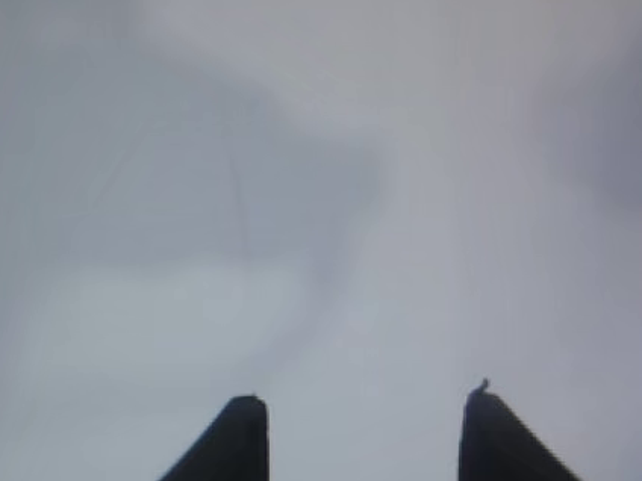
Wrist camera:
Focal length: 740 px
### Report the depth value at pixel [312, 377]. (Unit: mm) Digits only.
267

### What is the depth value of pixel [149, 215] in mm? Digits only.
268

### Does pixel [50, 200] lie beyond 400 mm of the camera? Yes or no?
no

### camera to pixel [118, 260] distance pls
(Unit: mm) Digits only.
269

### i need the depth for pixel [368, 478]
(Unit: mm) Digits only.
267

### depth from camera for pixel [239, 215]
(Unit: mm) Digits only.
265

